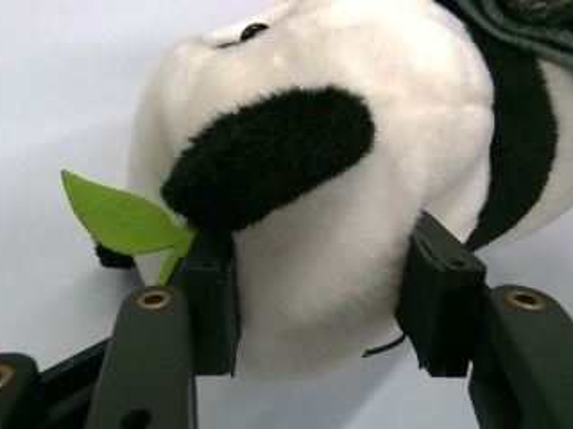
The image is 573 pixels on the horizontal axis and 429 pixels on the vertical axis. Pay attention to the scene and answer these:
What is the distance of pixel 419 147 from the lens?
102 millimetres

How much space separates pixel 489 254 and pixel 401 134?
0.208 m

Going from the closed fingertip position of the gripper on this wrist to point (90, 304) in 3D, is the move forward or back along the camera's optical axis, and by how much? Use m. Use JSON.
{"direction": "forward", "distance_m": 0.044}

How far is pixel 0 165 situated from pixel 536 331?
0.214 metres

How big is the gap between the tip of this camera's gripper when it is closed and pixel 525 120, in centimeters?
8.5

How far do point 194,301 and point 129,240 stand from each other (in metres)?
0.040

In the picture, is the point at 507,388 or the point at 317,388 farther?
the point at 317,388

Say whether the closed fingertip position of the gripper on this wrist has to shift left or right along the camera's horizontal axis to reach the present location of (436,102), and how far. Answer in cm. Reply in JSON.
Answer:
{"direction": "right", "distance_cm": 3.1}

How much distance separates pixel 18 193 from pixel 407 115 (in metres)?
0.171

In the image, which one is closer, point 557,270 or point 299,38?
point 299,38

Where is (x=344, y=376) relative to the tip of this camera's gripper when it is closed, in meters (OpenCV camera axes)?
(0.018, 0.068, 0.066)

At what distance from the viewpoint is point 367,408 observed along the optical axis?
174 millimetres

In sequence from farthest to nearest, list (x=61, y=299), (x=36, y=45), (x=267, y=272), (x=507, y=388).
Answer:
(x=36, y=45) → (x=61, y=299) → (x=267, y=272) → (x=507, y=388)

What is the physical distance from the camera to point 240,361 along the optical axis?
9.9 centimetres

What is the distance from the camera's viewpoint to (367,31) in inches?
3.91

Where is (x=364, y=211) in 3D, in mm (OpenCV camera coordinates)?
(17, -1, 85)

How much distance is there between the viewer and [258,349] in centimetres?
9.5

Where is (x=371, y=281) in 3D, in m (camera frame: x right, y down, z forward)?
(0.020, 0.016, 0.090)

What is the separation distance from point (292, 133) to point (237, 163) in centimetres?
1.5

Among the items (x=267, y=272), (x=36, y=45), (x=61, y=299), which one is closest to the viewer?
(x=267, y=272)

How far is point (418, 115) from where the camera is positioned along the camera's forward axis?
10.1 centimetres

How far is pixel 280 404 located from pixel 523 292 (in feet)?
0.391

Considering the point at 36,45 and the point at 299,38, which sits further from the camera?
the point at 36,45

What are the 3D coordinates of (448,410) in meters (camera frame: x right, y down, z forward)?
(0.078, 0.095, 0.187)

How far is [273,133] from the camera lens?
0.292ft

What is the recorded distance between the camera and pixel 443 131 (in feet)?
0.341

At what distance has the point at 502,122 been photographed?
132 millimetres
